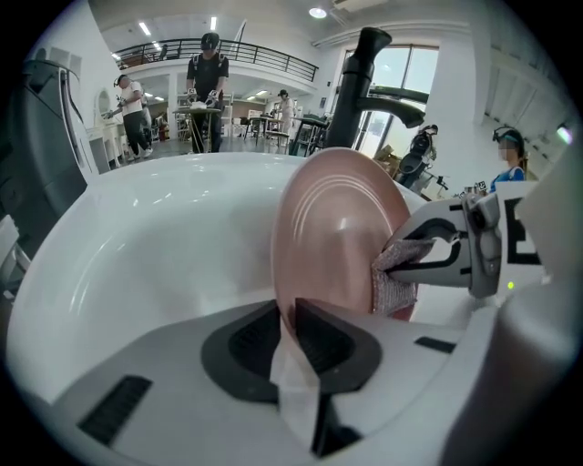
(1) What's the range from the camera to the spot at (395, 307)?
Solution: about 5.5 in
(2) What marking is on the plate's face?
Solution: Curved concentric lines near the rim
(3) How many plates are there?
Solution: There is one plate.
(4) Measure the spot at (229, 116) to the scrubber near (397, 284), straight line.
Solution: about 230.3 in
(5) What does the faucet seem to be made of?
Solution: The faucet seems to be made of metal with a black finish.
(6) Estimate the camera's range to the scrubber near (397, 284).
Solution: about 5.6 in
